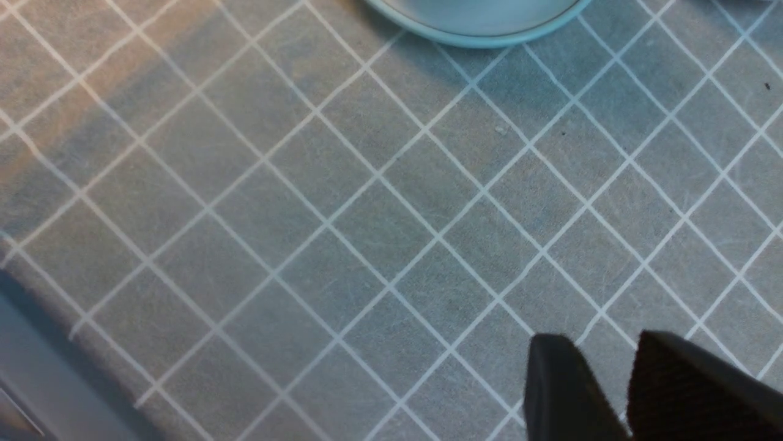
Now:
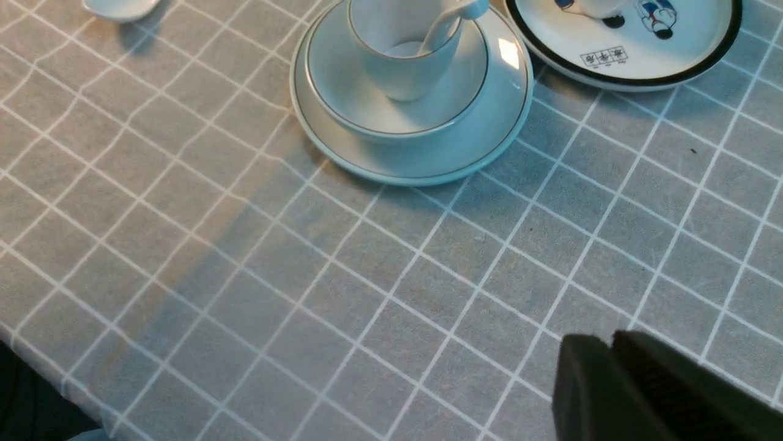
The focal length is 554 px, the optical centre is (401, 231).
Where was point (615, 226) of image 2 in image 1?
[656, 154]
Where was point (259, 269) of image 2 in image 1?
[221, 101]
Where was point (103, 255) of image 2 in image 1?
[13, 30]
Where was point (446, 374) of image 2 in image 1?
[423, 280]
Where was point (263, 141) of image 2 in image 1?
out of view
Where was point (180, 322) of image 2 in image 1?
[107, 145]
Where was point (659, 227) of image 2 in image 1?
[703, 167]
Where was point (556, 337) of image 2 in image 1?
[555, 267]
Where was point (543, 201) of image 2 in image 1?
[586, 103]
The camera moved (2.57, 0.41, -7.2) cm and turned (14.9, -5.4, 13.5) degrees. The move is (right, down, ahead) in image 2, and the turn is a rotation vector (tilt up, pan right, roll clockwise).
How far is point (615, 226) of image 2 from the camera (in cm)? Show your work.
Match in image 1: (656, 154)
Lens distortion: small
With the camera's turn undone = (656, 154) rotated by (-14.9, 5.4, -13.5) degrees = (708, 232)
Disparity in x = 708 − 615 = 93 px
Pixels from centre = 708 − 401 = 307 px
Depth = (focal length × move right − pixels from centre × move ahead) / disparity = (554 × 2.57 − 307 × (-7.2)) / 93 = (1423.78 − (-2210.4)) / 93 = 3634.18 / 93 = 39.1 cm
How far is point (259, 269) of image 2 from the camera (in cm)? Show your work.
Match in image 1: (221, 101)
Lens distortion: small
With the camera's turn undone = (221, 101) rotated by (-14.9, 5.4, -13.5) degrees = (272, 285)
Disparity in y = 285 − 269 = 16 px
Pixels from centre = 285 − 231 = 54 px
Depth = (focal length × move down − pixels from centre × move ahead) / disparity = (554 × 0.41 − 54 × (-7.2)) / 16 = (227.14 − (-388.8)) / 16 = 615.94 / 16 = 38.5 cm
